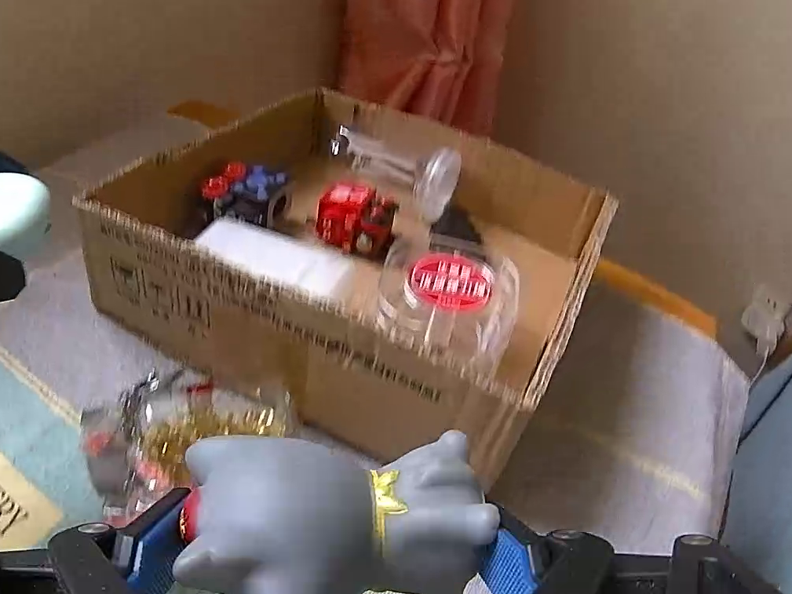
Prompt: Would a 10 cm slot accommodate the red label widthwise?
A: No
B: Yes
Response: B

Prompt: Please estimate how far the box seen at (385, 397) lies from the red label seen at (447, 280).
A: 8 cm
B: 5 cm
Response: A

